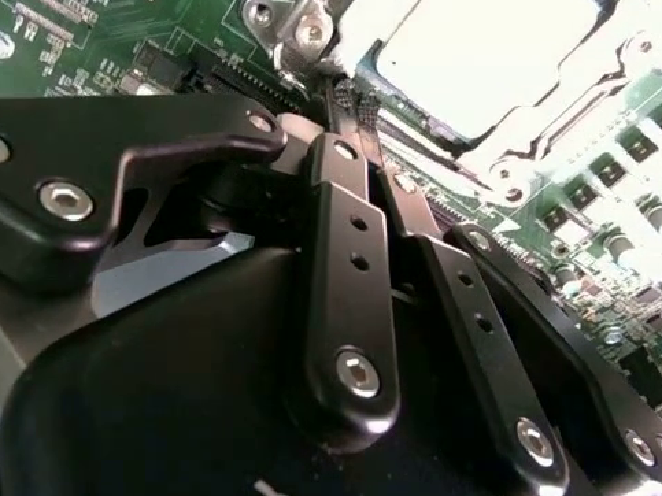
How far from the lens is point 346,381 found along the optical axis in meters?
0.069

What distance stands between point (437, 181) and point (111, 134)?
0.105 metres

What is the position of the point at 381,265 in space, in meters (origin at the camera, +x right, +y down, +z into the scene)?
(0.009, 0.003, 0.094)

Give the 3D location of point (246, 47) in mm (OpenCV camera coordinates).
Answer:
(-22, -52, 139)

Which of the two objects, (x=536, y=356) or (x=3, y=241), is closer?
(x=3, y=241)

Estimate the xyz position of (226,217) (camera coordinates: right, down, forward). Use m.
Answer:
(-0.022, -0.007, 0.115)

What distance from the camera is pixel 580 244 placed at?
188 mm

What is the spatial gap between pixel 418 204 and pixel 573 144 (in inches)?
2.38

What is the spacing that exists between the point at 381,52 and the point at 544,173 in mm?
67

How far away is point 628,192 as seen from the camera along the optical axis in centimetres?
16.7

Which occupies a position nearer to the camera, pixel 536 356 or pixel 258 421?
pixel 258 421

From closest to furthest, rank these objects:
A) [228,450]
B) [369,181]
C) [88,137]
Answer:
[228,450], [88,137], [369,181]

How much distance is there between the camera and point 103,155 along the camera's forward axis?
0.272 feet

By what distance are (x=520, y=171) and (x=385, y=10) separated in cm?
6.4

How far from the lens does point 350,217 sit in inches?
3.99

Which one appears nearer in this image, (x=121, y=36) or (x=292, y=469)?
(x=292, y=469)

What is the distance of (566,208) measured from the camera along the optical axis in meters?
0.177

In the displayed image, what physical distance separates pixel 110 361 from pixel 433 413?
4.8 centimetres

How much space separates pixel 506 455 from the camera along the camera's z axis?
0.074 meters

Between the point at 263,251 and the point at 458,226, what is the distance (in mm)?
59

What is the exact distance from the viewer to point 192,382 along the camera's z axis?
66mm

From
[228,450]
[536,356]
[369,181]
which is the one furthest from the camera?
[369,181]

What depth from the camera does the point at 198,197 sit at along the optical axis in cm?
11.2
